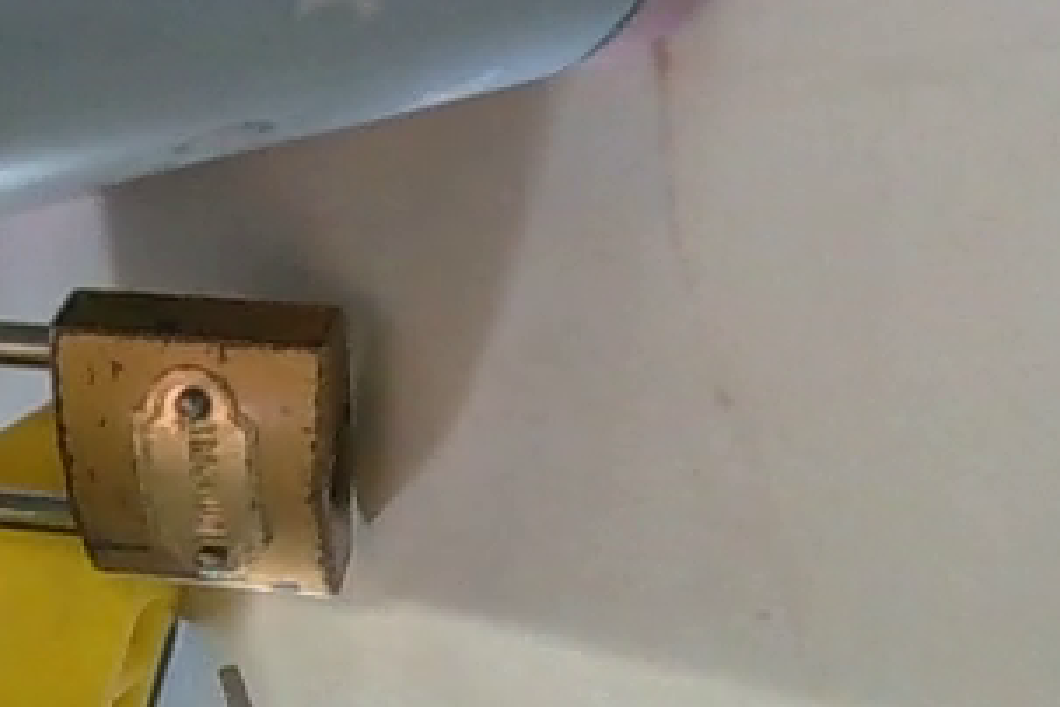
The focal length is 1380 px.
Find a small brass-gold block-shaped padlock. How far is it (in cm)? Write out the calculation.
Pixel: (197, 404)
Endpoints: (59, 432), (346, 450)
Size in the image = sqrt((346 - 59)**2 + (450 - 432)**2) = 288 px
Real size ~ 2.8 cm
Depth = focal length * real size / size in the image = 1380 * 2.8 / 288 = 13.4 cm
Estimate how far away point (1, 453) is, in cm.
16.7
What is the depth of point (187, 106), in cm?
6.9
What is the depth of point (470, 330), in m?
0.117
